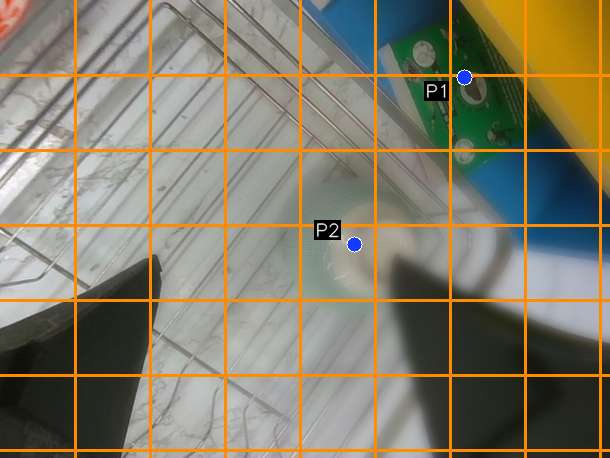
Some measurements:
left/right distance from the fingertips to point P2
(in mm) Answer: right by 54
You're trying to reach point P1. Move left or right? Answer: right
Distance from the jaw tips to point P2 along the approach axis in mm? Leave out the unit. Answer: 85
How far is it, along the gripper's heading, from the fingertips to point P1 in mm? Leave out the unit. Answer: 239
